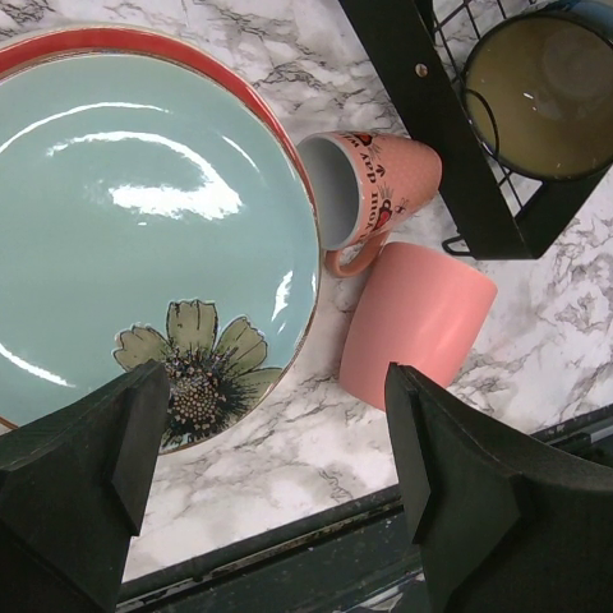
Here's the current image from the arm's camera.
If the arm picks up the pink mug at (425, 303) and sets it down on the flower at (219, 382), is its sideways motion in the image rightward?
No
From which side should air be blown at the pink mug at (425, 303) to move it away from the photo's middle, right or left?
Left
To bring the flower at (219, 382) toward the lettered salmon mug at (372, 179), should the gripper drag it rightward in the image?
Yes
Should a centred tool travel away from or towards the right side of the frame to grab the dark cream-lined bowl at (553, 95)?
Towards
If this photo were rotated a quarter turn clockwise, which part would the dark cream-lined bowl at (553, 95) end up in, top or bottom?
Bottom
